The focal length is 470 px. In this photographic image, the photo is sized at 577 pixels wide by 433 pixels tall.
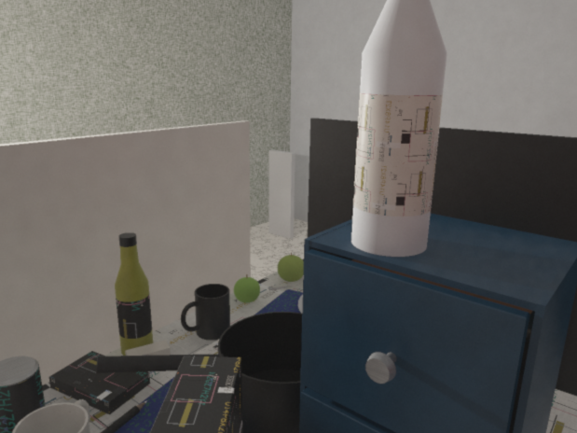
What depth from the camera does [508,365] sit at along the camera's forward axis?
0.378 meters

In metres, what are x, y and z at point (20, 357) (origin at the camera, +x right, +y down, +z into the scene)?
(-0.378, 0.199, 0.667)

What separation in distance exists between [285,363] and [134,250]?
0.336 meters

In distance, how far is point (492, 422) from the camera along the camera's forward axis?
0.397 metres

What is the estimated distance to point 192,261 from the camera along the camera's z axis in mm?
1415

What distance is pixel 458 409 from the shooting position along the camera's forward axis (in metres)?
0.415

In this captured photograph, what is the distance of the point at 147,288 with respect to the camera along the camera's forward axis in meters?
0.872

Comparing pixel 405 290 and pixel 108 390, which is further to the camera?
pixel 108 390

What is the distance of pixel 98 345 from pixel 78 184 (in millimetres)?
422

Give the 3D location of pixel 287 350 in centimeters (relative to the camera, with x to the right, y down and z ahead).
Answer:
(-0.2, 23.7, 83.9)

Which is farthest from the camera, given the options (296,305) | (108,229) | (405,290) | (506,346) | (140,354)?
(108,229)

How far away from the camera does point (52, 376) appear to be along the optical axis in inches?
31.00

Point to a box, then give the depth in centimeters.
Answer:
[98, 385], 76.6 centimeters

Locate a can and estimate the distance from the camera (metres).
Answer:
(12, 393), 0.621 metres

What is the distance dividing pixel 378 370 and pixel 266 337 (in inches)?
16.75

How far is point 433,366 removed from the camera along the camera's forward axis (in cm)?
42.1

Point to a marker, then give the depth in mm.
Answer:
(119, 423), 702 mm

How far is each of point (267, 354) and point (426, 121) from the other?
0.550 meters

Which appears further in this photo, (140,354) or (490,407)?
(140,354)

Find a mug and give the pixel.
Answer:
[55,424]

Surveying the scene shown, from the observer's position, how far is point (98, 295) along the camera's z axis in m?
1.181
